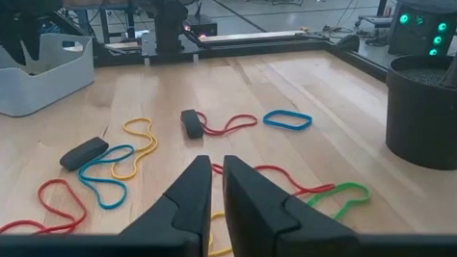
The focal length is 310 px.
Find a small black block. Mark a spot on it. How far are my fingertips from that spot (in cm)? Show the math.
Where the fingertips would meet: pixel (220, 173), depth ≈ 10.9 cm
Small black block: pixel (91, 148), depth ≈ 37.7 cm
Ahead = object depth - fingertip depth = 37.7 - 10.9 = 26.8 cm
Right of the fingertips ≈ -13.0 cm
Down from the fingertips ≈ 1.5 cm
Distance = √(ahead² + right² + down²) = √(26.8² + (-13.0)² + 1.5²) = 29.8 cm
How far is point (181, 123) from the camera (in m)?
0.453
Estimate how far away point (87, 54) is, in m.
0.564
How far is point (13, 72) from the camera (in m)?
0.447
